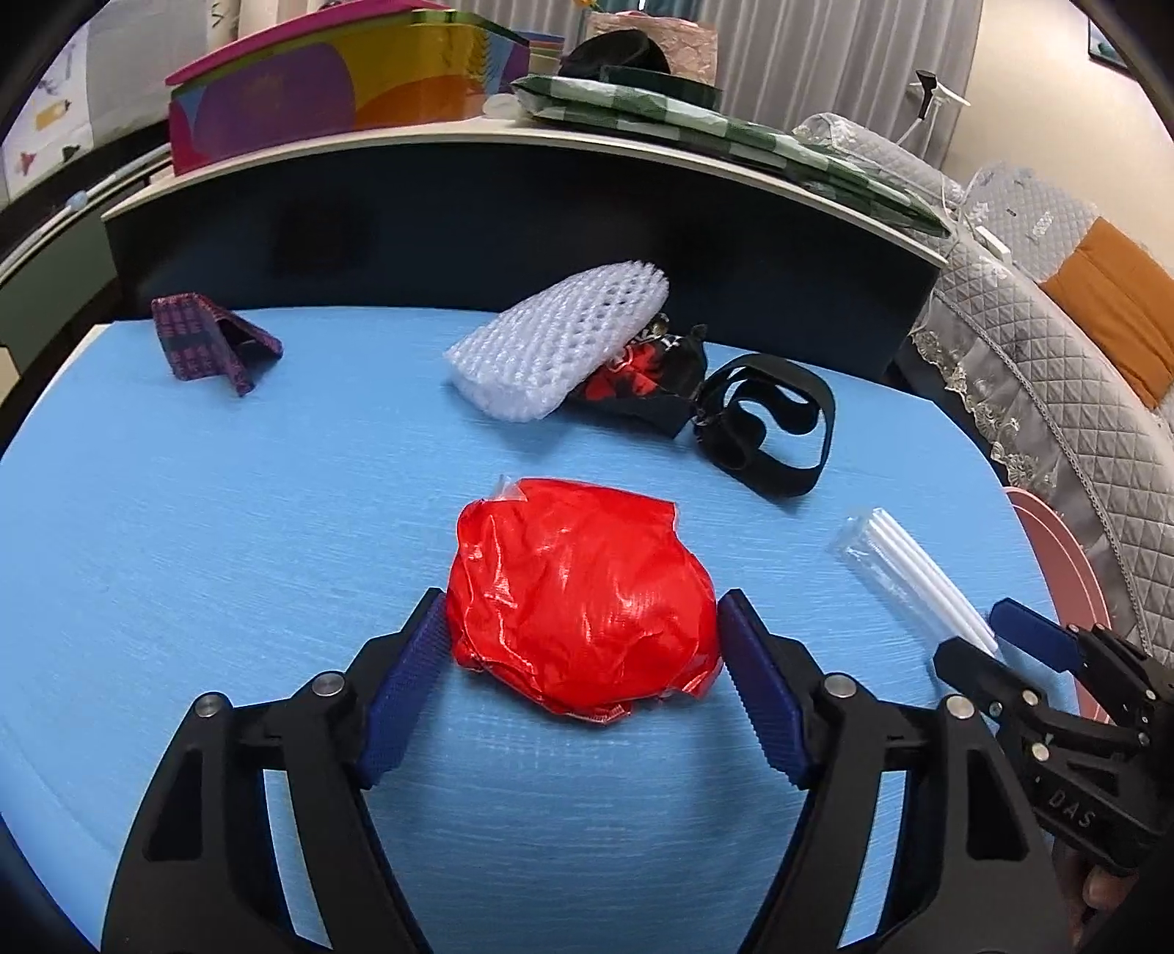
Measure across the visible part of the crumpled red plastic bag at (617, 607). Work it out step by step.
Real span ≈ 6.9 cm
Edge pixels: (448, 580), (716, 623)
Span in pixels = √((716 − 448)² + (623 − 580)²) = 271 px
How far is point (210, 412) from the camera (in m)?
0.161
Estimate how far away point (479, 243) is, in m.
0.200
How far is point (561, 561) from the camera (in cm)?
10.9
